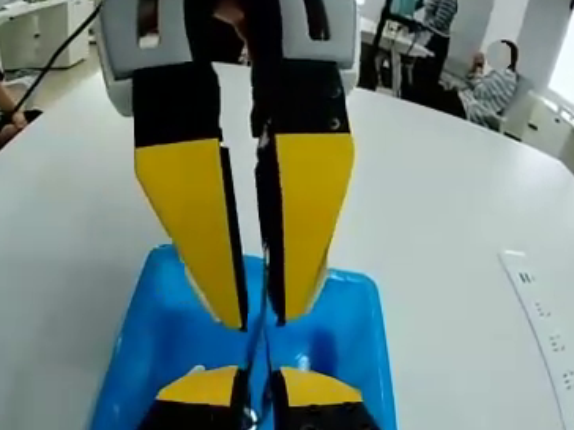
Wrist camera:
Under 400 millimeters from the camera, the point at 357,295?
Yes.
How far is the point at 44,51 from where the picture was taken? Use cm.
The camera is 232.9 centimeters from the point at 44,51.
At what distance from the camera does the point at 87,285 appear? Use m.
Roughly 0.189 meters.
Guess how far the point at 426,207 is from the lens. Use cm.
That's 34.9 centimeters.
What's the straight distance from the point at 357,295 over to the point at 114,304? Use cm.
Close to 14.9 centimeters.
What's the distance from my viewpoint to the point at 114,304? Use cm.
About 18.5 centimeters.
